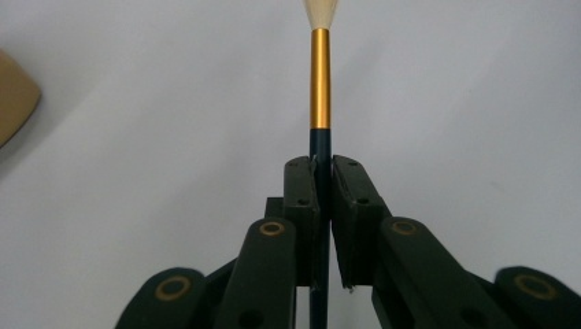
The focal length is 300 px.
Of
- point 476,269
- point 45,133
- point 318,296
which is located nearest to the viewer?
point 318,296

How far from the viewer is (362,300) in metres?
0.14

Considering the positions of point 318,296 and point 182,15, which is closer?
point 318,296

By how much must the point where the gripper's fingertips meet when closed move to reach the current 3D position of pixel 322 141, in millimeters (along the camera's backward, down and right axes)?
(23, -14, 0)

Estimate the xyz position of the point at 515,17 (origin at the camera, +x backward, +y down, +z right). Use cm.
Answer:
(-17.4, -8.7, 13.3)

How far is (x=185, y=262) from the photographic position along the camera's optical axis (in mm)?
148

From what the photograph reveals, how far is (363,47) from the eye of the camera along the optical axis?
172mm

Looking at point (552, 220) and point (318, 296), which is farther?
point (552, 220)

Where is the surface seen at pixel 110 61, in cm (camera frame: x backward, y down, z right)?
(-17.4, -6.1, -10.6)

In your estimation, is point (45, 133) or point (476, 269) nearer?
point (476, 269)

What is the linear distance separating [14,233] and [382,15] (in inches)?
9.25

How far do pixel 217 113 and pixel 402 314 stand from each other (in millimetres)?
135

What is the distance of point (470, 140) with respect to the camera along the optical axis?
15.9 centimetres

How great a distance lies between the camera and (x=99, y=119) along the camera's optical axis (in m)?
0.17

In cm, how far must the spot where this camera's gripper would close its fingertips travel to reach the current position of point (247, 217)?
5.4

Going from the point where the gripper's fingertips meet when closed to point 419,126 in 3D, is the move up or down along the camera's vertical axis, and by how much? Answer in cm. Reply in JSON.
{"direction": "up", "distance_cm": 2.8}

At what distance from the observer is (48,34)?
0.586 ft

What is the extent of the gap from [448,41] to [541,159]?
0.08 metres

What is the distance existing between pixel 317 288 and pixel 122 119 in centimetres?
14.2

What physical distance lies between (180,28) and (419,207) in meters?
0.17

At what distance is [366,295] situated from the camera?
13.9 cm

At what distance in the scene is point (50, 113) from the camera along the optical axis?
16.7 centimetres

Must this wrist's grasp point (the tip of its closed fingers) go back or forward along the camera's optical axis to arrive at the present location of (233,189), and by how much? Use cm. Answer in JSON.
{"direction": "forward", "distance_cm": 4.2}

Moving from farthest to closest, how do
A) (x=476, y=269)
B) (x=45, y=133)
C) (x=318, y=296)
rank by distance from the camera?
1. (x=45, y=133)
2. (x=476, y=269)
3. (x=318, y=296)

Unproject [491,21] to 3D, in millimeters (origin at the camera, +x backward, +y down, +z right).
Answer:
(-174, -85, 118)

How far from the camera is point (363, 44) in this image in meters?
0.17

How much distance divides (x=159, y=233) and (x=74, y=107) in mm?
89
